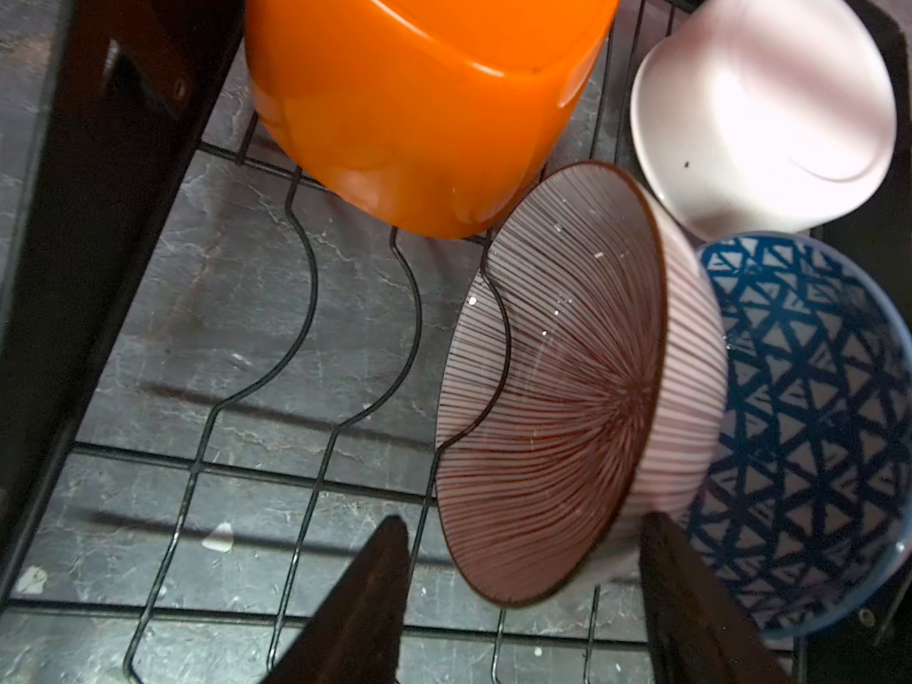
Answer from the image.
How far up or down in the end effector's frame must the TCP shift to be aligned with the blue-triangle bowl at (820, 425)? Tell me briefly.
Move 2.7 centimeters down.

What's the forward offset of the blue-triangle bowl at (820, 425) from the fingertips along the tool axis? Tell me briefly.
6.5 centimeters or so.

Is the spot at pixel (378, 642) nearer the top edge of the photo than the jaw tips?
No.

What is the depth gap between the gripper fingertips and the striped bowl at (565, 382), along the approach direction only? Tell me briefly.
Approximately 7.7 centimeters.

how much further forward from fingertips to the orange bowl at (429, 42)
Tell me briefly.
5.3 centimeters from the fingertips.

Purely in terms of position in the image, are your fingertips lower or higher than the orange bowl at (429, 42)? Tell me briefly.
In the image, the fingertips appear lower than the orange bowl at (429, 42).

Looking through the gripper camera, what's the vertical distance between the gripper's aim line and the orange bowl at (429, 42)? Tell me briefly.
Move 8.6 centimeters up.

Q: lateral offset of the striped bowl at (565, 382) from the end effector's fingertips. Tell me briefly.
1.7 centimeters to the right.

